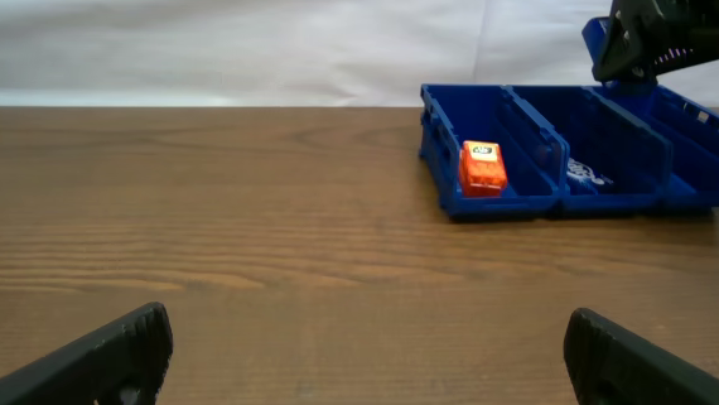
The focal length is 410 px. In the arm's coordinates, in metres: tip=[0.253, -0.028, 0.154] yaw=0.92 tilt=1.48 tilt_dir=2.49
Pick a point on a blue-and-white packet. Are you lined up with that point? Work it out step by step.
Blue-and-white packet: pixel (585, 174)
Going straight down, the gripper lands: below the image
Gap right in the image: about 0.219 m
Gap up in the image: about 0.313 m
Image right, in the arm's axes = (cos(yaw), sin(yaw)) = (cos(0.92), sin(0.92)) = (0.606, 0.796)
Image up, in the arm's axes = (-sin(yaw), cos(yaw)) = (-0.796, 0.606)
Move = gap right * image right + gap up * image up = 0.219 * (0.606, 0.796) + 0.313 * (-0.796, 0.606) = (-0.116, 0.364) m
Target = tip + move = (0.253, -0.028) + (-0.116, 0.364) = (0.137, 0.336) m
Distance to move = sqrt((-0.116)^2 + 0.364^2) = 0.382 m
Lined up (within 0.02 m)? 0.382 >= 0.02, so no
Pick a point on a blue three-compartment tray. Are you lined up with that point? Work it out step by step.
Blue three-compartment tray: pixel (442, 154)
Going straight down, the gripper lands: below the image
Gap right in the image: about 0.066 m
Gap up in the image: about 0.298 m
Image right, in the arm's axes = (cos(yaw), sin(yaw)) = (cos(0.92), sin(0.92)) = (0.606, 0.796)
Image up, in the arm's axes = (-sin(yaw), cos(yaw)) = (-0.796, 0.606)
Move = gap right * image right + gap up * image up = 0.066 * (0.606, 0.796) + 0.298 * (-0.796, 0.606) = (-0.197, 0.233) m
Target = tip + move = (0.253, -0.028) + (-0.197, 0.233) = (0.056, 0.205) m
Distance to move = sqrt((-0.197)^2 + 0.233^2) = 0.305 m
Lined up (within 0.02 m)? 0.305 >= 0.02, so no
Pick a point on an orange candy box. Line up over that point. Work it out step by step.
Orange candy box: pixel (482, 167)
Going straight down, the gripper lands: below the image
Gap right in the image: about 0.102 m
Gap up in the image: about 0.279 m
Image right, in the arm's axes = (cos(yaw), sin(yaw)) = (cos(0.92), sin(0.92)) = (0.606, 0.796)
Image up, in the arm's axes = (-sin(yaw), cos(yaw)) = (-0.796, 0.606)
Move = gap right * image right + gap up * image up = 0.102 * (0.606, 0.796) + 0.279 * (-0.796, 0.606) = (-0.160, 0.250) m
Target = tip + move = (0.253, -0.028) + (-0.160, 0.250) = (0.093, 0.222) m
Distance to move = sqrt((-0.160)^2 + 0.250^2) = 0.297 m
Lined up already (within 0.02 m)? 0.297 >= 0.02, so no
